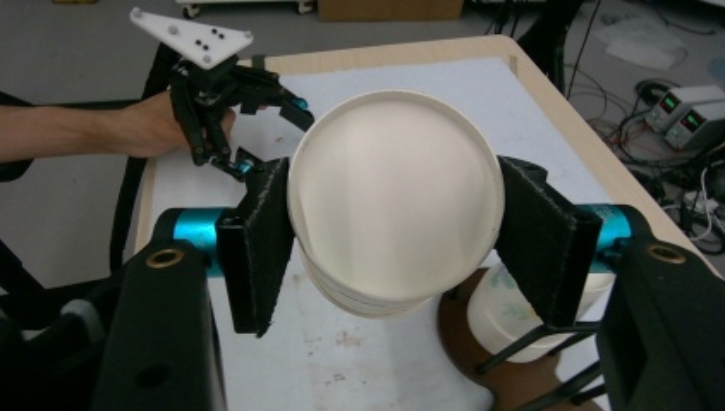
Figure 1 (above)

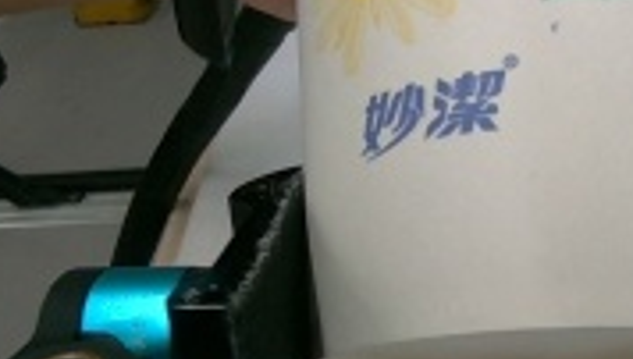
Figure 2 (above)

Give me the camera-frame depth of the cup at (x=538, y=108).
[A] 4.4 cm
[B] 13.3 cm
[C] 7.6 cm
[C] 7.6 cm
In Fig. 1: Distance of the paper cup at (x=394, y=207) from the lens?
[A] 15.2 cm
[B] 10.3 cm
[B] 10.3 cm
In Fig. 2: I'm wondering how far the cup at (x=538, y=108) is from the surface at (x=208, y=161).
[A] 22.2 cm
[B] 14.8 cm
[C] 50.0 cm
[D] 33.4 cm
[D] 33.4 cm
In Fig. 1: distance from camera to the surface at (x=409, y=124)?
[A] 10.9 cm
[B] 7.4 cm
[A] 10.9 cm
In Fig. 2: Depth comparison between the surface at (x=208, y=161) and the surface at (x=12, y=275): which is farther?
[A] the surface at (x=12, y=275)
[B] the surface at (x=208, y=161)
[A] the surface at (x=12, y=275)
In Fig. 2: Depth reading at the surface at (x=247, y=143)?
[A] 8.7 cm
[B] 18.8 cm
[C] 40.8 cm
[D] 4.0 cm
[C] 40.8 cm
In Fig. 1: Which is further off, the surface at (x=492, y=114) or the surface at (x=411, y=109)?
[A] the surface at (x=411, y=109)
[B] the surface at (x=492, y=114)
[B] the surface at (x=492, y=114)
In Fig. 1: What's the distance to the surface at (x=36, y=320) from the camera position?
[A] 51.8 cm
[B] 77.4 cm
[A] 51.8 cm
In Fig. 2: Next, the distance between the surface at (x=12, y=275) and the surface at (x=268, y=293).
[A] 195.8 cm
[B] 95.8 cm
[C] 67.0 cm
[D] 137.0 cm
[D] 137.0 cm
